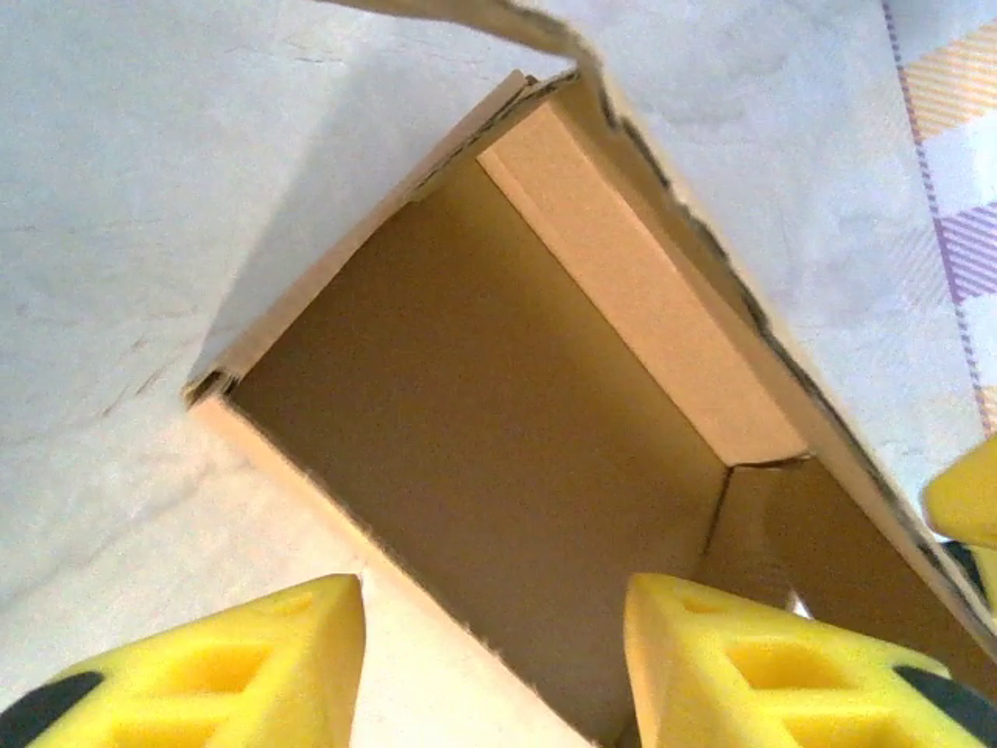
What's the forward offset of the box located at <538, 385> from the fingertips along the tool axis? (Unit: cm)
13.5

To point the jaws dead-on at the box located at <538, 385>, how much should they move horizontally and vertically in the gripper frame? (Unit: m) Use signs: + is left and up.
[-0.018, -0.031]

